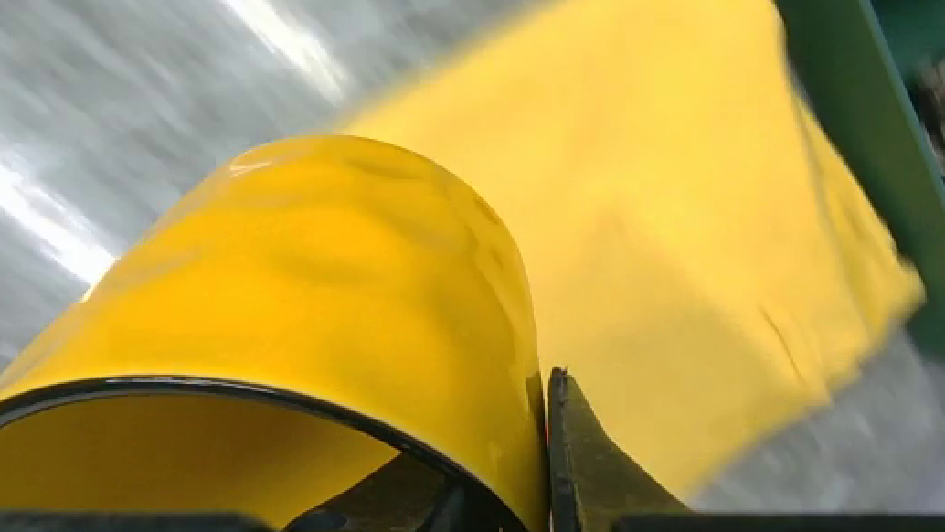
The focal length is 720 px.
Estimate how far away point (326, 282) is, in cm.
9.9
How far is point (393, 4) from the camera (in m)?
0.363
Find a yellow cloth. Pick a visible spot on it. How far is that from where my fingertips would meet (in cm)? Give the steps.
Where the fingertips would meet: pixel (525, 389), depth ≈ 14.9 cm
Yellow cloth: pixel (717, 276), depth ≈ 37.4 cm
Forward = object depth − fingertip depth = 37.4 − 14.9 = 22.5 cm
Right of the fingertips ≈ 9.2 cm
Down from the fingertips ≈ -3.0 cm
Distance = √(forward² + right² + down²) = √(22.5² + 9.2² + (-3.0)²) = 24.5 cm
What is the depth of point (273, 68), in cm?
35.4
